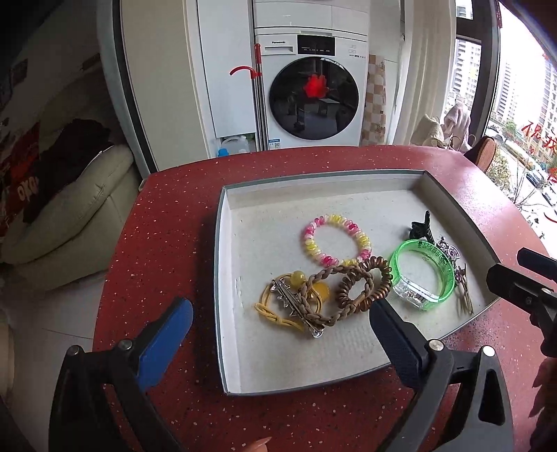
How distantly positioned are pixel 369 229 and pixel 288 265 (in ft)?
0.33

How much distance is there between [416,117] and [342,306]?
122.5 cm

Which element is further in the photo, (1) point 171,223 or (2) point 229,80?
(2) point 229,80

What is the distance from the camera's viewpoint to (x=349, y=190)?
0.26 m

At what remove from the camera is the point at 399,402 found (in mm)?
110

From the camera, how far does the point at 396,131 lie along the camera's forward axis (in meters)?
1.04

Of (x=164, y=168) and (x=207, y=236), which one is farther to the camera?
(x=164, y=168)

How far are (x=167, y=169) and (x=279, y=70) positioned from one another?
858 millimetres

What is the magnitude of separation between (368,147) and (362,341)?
0.37m

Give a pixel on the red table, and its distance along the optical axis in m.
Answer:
(156, 250), 0.225 m

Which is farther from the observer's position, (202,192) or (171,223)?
(202,192)

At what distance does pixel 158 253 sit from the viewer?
0.731ft

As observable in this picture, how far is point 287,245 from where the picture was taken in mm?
217

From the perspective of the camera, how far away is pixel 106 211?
57.9 cm

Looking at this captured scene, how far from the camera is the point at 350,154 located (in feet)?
1.16

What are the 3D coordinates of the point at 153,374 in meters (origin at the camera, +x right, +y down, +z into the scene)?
(-0.051, 0.054, 0.062)

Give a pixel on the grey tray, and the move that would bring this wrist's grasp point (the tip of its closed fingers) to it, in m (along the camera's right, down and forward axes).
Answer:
[222,278], offset (-0.048, -0.001, 0.042)

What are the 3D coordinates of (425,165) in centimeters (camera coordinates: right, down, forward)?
(28.8, -14.4, 33.8)

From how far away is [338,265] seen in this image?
7.51 inches
